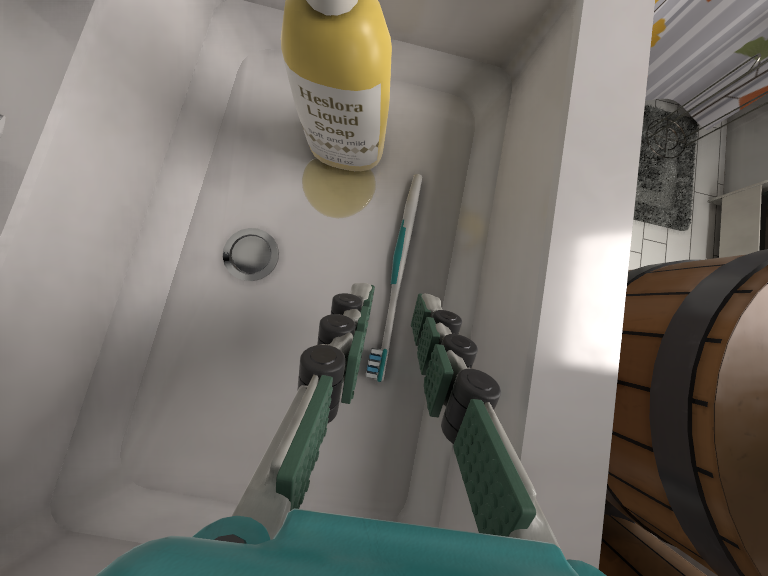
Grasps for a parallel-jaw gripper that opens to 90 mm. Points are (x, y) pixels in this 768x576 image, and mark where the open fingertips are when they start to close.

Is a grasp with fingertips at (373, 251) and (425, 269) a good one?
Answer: Yes

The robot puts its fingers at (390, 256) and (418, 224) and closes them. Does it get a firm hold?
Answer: No

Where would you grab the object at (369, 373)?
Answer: [[376, 254], [420, 277]]

